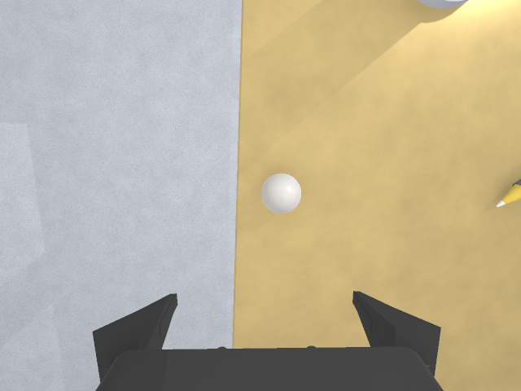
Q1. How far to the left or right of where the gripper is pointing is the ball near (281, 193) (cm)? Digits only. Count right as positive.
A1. 1.7

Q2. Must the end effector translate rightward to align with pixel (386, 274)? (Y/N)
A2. Y

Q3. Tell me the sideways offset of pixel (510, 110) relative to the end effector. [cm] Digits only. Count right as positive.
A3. 25.2

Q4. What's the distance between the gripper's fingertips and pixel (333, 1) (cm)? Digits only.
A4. 26.4

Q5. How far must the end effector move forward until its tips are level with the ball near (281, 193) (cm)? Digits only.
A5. 11.2

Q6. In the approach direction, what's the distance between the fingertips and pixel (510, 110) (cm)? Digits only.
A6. 15.6

